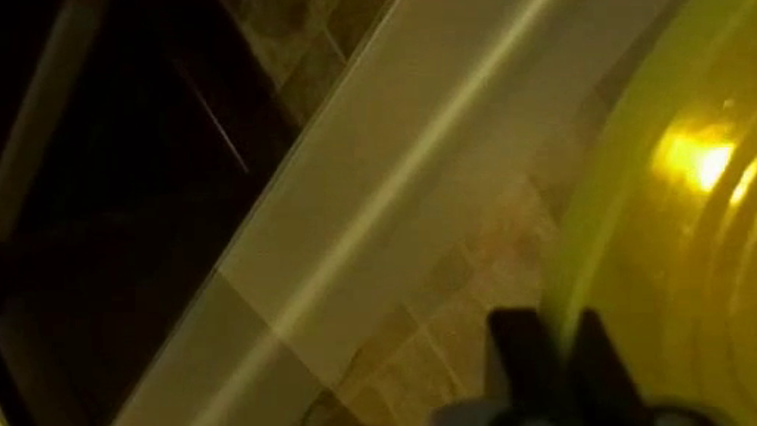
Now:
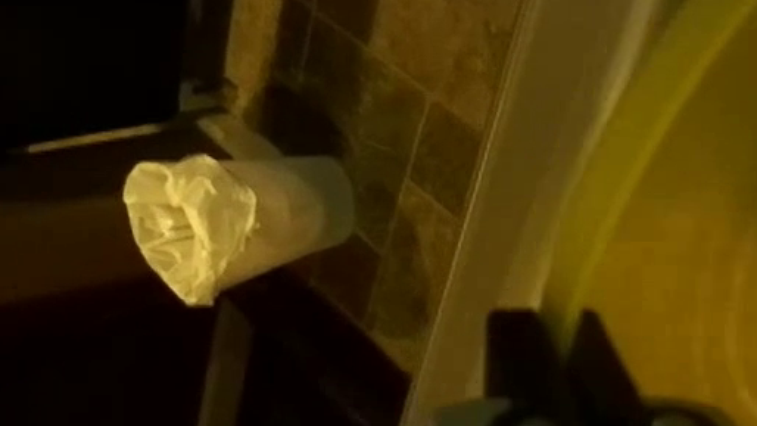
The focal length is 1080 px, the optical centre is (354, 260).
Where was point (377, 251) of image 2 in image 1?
out of view
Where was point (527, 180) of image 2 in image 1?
out of view
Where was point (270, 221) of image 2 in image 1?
out of view
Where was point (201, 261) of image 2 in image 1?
out of view
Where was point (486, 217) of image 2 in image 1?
out of view
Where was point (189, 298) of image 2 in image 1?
out of view
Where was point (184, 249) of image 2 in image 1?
out of view
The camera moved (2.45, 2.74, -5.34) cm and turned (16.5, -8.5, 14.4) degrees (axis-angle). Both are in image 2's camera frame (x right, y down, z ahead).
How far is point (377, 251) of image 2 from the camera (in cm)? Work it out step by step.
Same point in image 1: out of view, so can't triangulate
Depth ~ 188.0 cm
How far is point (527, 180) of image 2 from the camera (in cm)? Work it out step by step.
Same point in image 1: out of view, so can't triangulate
Depth ~ 51.5 cm
